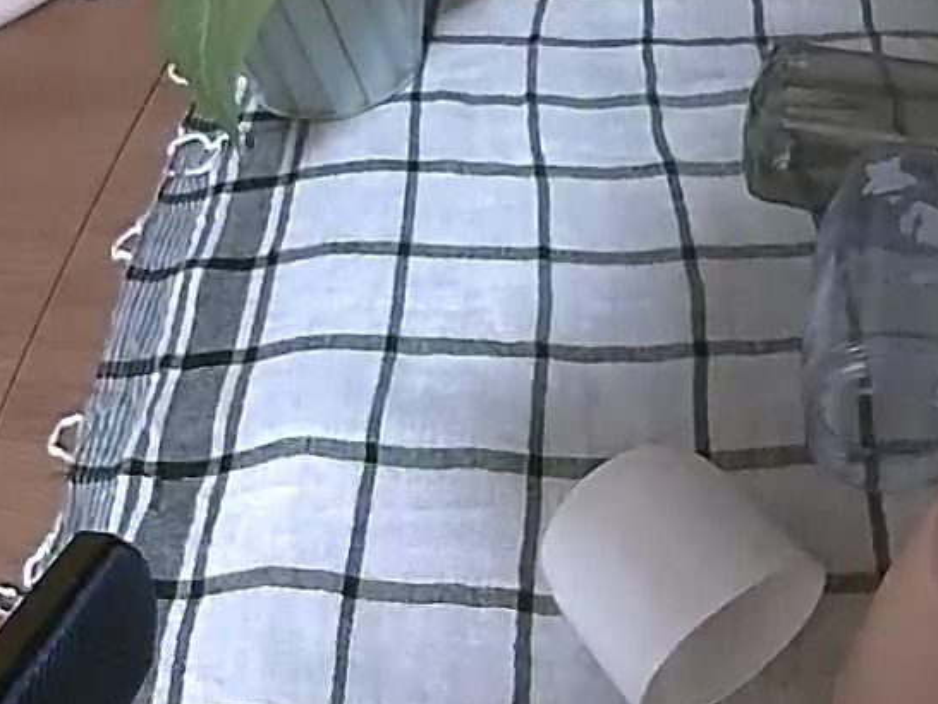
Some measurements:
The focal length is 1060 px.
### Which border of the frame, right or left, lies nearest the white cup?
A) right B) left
A

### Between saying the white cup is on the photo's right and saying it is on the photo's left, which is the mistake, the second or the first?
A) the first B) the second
B

